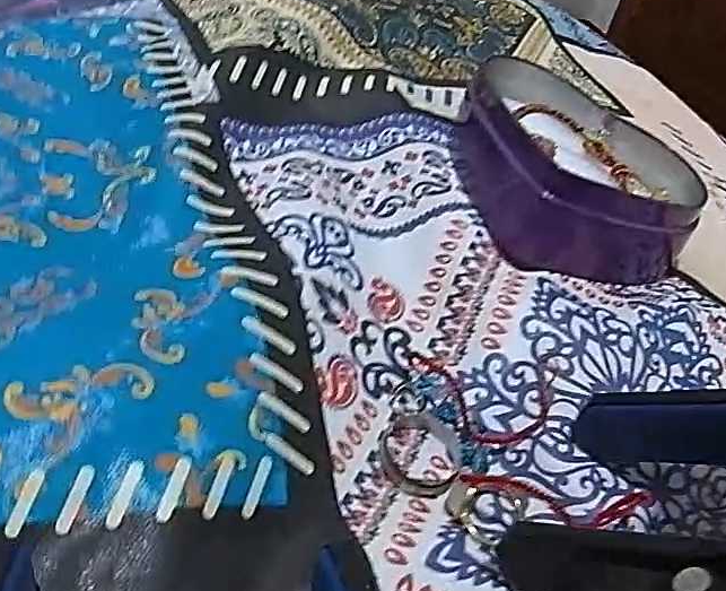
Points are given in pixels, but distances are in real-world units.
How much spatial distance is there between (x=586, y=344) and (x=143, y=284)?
128 millimetres

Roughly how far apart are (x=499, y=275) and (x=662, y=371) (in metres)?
0.060

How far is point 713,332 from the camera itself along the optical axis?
0.720 ft

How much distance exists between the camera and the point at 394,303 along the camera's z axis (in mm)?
213

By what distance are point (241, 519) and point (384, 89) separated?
19.7 centimetres

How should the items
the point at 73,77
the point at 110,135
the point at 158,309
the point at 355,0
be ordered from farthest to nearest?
the point at 355,0
the point at 73,77
the point at 110,135
the point at 158,309

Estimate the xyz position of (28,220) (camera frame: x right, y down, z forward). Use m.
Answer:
(-0.094, -0.023, 0.182)

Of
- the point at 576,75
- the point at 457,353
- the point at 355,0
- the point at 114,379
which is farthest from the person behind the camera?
the point at 576,75

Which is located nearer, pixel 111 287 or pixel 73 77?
pixel 111 287

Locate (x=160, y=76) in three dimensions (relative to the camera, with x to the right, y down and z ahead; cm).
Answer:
(-7.4, -8.6, 25.2)

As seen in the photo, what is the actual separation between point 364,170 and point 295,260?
0.071 meters

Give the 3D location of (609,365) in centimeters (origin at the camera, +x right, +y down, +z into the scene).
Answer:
(7.4, 1.8, 19.8)

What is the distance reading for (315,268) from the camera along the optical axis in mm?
195

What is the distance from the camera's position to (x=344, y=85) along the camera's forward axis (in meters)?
0.277

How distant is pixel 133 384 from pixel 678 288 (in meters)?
0.198

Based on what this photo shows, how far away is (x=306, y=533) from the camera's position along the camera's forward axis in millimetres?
147

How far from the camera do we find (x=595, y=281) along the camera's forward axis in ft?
0.758

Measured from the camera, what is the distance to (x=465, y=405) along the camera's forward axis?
19.1 cm

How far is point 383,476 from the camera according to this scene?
0.167 m

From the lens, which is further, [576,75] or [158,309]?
[576,75]

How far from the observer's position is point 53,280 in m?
0.164

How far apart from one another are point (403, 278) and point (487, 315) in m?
0.031
